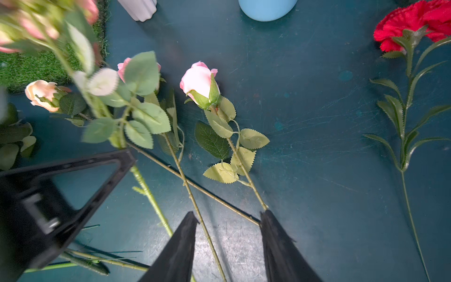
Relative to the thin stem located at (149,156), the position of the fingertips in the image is lower.
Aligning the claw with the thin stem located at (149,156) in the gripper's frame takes 5.0 inches left and 2.3 inches down.
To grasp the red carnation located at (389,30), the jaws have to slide right.
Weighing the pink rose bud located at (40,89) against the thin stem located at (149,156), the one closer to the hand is the thin stem.
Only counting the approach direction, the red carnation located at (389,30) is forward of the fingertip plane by 6.9 inches.
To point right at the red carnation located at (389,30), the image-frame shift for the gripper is up.
